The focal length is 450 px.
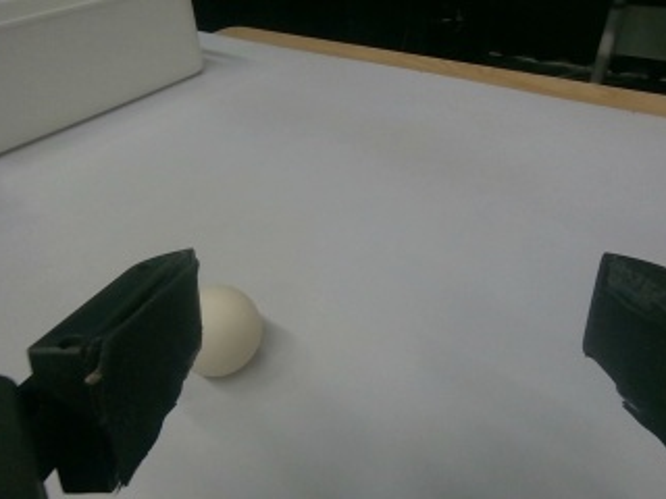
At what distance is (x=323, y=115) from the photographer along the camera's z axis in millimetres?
413

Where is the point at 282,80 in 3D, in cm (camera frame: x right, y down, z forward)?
(-5.4, -18.1, 48.5)

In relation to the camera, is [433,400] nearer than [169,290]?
No

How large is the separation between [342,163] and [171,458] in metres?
0.234

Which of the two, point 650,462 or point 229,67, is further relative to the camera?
point 229,67

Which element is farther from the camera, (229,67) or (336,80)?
(229,67)

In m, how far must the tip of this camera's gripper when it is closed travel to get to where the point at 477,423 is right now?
0.107

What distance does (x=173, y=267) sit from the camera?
8.5 centimetres

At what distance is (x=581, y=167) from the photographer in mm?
317

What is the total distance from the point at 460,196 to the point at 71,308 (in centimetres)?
24.5

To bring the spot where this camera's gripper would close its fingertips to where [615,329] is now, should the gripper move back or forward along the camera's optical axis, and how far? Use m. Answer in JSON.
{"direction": "back", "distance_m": 0.033}

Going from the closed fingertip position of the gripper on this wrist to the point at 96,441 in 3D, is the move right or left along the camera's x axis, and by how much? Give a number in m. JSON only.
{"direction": "left", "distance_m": 0.045}

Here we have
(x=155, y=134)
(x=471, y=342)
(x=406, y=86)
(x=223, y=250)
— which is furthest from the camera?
(x=406, y=86)

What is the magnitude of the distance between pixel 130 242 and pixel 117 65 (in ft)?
0.772

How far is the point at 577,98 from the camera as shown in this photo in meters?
0.440

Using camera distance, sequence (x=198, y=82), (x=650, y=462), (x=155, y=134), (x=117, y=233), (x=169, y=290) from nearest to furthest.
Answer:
(x=169, y=290) → (x=650, y=462) → (x=117, y=233) → (x=155, y=134) → (x=198, y=82)

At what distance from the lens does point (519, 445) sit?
17.5cm

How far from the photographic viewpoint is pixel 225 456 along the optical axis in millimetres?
182

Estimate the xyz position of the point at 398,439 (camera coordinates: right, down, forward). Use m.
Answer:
(0.026, 0.077, 0.181)

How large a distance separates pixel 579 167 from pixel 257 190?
23.2 cm

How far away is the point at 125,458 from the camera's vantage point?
0.218 feet

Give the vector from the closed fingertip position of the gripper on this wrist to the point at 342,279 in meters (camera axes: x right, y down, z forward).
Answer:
(-0.007, 0.010, 0.140)

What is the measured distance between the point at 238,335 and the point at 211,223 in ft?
0.429

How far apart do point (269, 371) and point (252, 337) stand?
2.5cm

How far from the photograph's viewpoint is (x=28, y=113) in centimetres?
39.3

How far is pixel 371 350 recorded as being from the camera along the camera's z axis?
0.704ft

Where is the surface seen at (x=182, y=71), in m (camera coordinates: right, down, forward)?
(-0.162, -0.192, 0.491)
